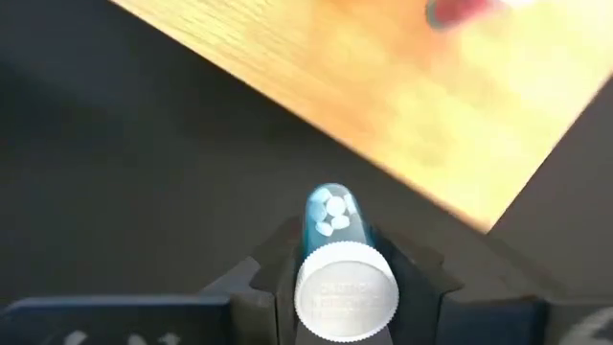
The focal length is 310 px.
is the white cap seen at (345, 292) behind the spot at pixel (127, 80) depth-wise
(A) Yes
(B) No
(B)

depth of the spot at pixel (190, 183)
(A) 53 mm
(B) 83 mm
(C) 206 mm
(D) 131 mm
(C)

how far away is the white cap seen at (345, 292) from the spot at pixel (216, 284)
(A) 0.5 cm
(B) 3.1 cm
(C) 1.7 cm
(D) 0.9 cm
(B)

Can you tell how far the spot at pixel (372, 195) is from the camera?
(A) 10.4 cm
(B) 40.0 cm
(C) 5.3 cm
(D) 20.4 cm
(D)

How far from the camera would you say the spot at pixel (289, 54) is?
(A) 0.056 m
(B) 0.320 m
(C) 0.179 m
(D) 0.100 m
(C)

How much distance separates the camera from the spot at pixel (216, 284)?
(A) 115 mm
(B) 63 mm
(B)

